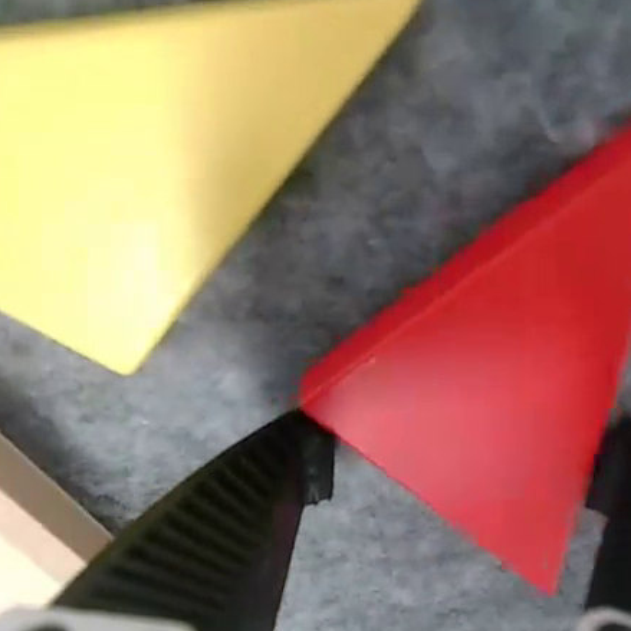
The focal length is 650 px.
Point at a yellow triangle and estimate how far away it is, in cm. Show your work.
Pixel: (91, 158)
Edge pixels: (147, 12), (184, 302)
Size in the image = √((184 − 147)² + (302 − 12)²) = 292 px
True size ≈ 3.8 cm
Distance = focal length × true size / size in the image = 650 × 3.8 / 292 = 8.5 cm
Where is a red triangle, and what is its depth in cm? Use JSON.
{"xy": [476, 387], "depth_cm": 10.1}
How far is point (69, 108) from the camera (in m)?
0.080
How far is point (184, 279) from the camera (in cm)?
9.3
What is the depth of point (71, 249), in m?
0.090
